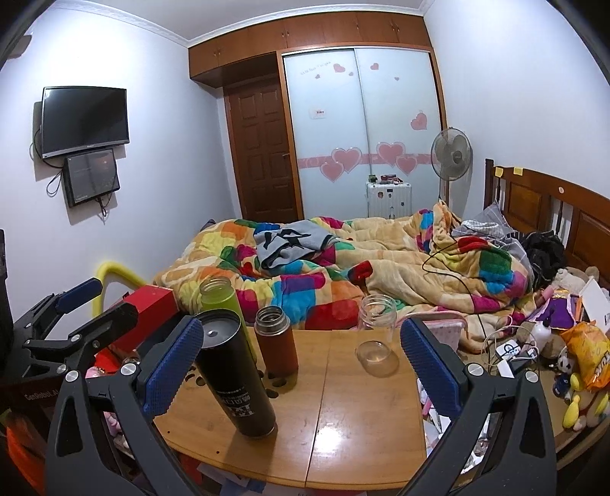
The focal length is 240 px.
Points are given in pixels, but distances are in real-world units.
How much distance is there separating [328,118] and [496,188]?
5.206 ft

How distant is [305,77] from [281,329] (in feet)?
7.61

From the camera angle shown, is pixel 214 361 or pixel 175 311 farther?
pixel 175 311

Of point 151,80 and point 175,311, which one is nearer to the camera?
point 175,311

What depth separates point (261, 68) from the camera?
2053mm

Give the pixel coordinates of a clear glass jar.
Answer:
(376, 336)

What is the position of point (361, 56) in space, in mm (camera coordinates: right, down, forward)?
(587, -1869, 1603)

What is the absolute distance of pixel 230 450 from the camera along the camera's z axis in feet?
0.80

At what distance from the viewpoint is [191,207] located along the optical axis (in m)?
2.14

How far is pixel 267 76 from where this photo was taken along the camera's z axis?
2.29 m

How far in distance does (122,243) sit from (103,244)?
0.570 ft

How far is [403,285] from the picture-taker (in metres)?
0.69

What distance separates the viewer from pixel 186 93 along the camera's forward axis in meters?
1.85

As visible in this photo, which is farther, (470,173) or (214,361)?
(470,173)

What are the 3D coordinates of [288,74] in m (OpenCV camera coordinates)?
(-0.115, -1.735, 1.816)

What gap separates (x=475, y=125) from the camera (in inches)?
48.18

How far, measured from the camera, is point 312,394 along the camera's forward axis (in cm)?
34.2

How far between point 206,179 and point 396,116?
208.6cm
